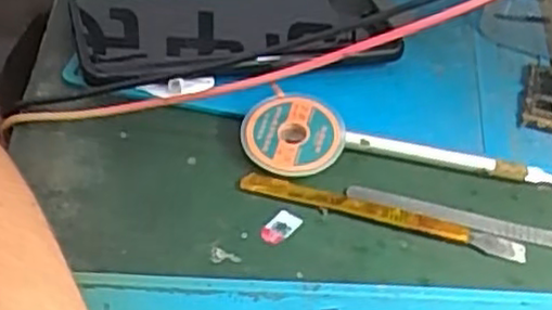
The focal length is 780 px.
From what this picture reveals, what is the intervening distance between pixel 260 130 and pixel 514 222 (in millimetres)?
115

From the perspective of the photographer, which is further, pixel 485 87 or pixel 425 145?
pixel 485 87

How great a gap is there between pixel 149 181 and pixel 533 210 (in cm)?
16.6

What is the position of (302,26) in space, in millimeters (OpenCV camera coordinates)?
(16, -80, 499)

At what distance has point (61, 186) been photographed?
0.316 metres

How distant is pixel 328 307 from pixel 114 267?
8.0cm

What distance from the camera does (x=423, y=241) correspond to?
31.8 cm

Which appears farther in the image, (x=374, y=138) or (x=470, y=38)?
(x=470, y=38)

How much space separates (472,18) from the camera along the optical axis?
0.451 metres

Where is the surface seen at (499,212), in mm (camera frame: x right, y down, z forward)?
(96, 25, 336)

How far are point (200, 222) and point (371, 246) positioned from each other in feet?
0.228

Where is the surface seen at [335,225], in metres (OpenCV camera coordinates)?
(0.024, 0.029, 0.319)

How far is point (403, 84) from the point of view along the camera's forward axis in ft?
1.310

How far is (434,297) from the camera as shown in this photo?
289 mm

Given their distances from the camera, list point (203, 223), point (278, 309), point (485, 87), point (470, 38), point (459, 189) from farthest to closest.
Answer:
point (470, 38) → point (485, 87) → point (459, 189) → point (203, 223) → point (278, 309)

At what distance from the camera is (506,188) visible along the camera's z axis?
34.9 centimetres

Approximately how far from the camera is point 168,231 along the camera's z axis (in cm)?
30.2

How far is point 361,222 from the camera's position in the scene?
1.054 feet

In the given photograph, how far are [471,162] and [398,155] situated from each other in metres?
0.032

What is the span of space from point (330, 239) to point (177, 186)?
0.067 metres

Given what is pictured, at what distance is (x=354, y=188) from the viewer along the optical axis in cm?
33.4

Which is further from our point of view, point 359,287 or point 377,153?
point 377,153

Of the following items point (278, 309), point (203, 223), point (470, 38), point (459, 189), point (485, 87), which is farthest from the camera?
point (470, 38)
